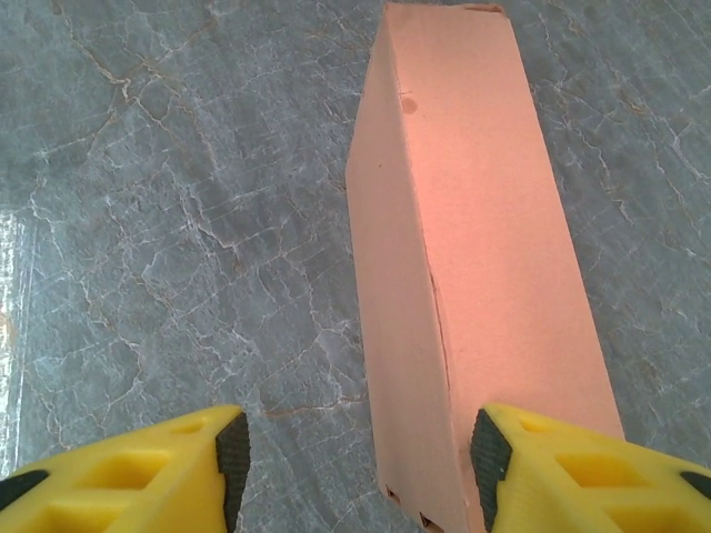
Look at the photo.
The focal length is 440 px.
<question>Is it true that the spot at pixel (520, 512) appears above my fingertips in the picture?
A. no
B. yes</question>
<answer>A</answer>
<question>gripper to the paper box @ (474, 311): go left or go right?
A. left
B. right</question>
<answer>B</answer>
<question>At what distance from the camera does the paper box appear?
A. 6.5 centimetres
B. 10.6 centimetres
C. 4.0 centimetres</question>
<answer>B</answer>
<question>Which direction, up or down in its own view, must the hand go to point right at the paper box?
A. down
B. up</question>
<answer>B</answer>
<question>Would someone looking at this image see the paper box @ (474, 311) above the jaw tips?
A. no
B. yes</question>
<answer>B</answer>
